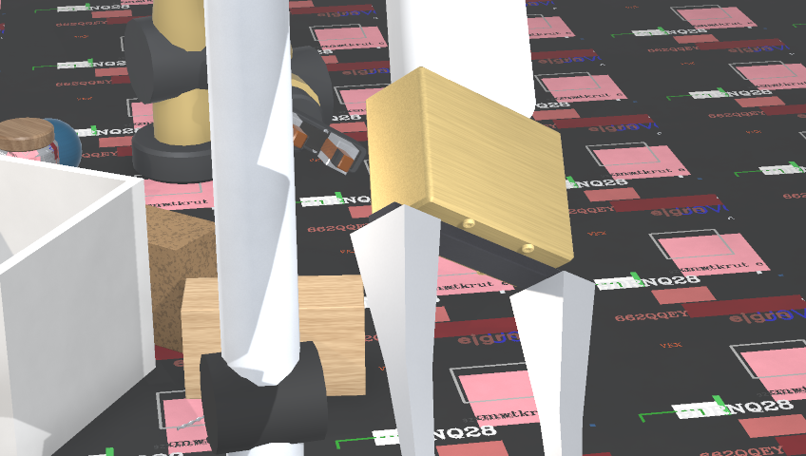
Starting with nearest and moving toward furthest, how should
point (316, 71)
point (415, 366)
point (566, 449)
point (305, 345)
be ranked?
point (415, 366) → point (566, 449) → point (305, 345) → point (316, 71)

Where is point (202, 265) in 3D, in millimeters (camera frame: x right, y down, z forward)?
(-170, 32, 1600)

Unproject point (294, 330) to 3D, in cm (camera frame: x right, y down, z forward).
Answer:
(-6.7, 6.2, 115.4)

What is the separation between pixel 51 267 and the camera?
4.608 feet

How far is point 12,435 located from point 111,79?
3.054ft

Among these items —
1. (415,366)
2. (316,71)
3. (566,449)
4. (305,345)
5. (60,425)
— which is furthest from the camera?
(316,71)

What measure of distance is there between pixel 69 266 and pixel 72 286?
1.7cm

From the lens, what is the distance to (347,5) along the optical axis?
254.2 cm

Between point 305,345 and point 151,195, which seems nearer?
point 305,345

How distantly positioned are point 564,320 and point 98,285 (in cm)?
77.6

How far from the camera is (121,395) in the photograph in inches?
60.28

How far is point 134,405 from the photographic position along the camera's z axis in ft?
4.979

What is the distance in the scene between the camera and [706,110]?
2152 millimetres

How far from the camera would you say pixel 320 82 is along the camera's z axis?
6.026 ft

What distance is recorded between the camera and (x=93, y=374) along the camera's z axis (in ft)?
4.873

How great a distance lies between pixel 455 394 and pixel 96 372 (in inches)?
11.36

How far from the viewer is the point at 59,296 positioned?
4.661 feet

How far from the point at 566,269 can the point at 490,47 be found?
1.004 m

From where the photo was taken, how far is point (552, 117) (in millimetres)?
2134

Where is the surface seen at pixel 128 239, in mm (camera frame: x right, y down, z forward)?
(-218, 9, 1504)

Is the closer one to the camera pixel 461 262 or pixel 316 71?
pixel 461 262

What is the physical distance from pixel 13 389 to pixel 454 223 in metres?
0.726
